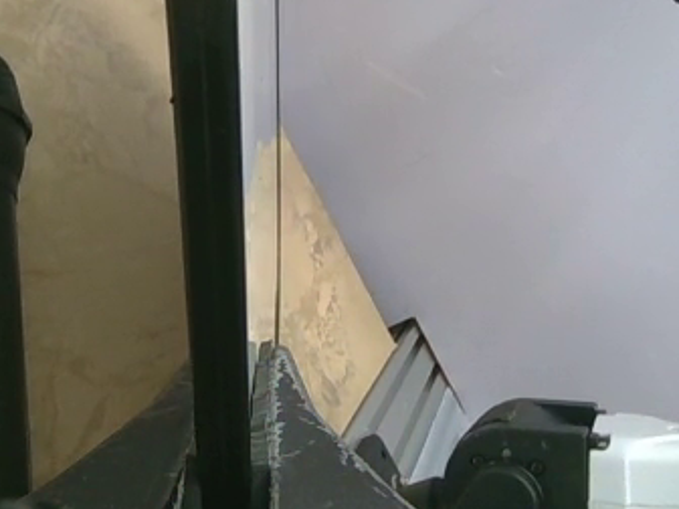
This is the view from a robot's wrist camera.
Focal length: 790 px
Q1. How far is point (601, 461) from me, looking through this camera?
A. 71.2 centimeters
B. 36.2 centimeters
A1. B

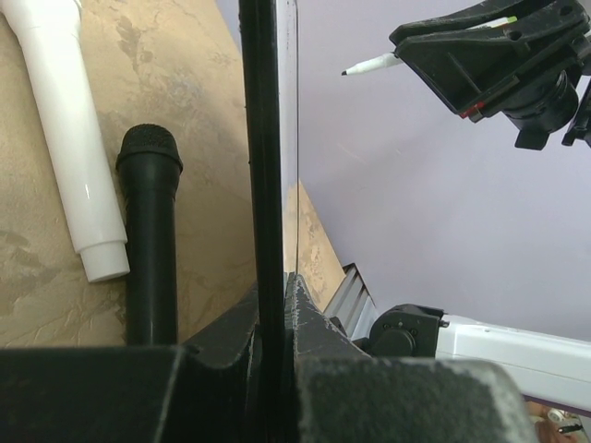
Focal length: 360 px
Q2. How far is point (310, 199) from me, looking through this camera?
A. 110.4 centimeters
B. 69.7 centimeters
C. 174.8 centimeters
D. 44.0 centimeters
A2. B

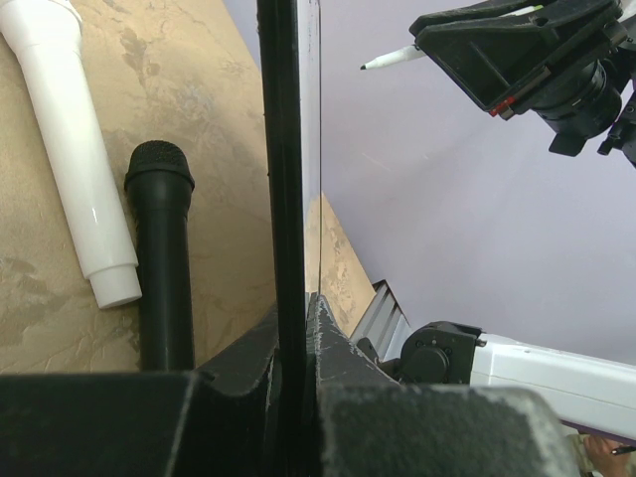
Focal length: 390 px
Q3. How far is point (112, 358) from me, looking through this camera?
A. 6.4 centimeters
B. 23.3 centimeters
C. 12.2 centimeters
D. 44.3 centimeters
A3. B

